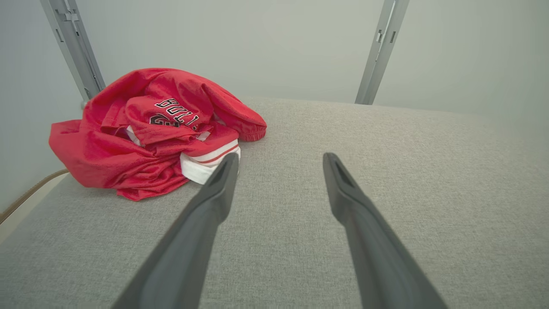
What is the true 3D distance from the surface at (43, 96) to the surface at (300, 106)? about 682 mm
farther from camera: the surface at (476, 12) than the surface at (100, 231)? yes
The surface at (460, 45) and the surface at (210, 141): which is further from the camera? the surface at (460, 45)
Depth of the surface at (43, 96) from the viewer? about 525 mm
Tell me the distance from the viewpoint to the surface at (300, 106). about 465 mm
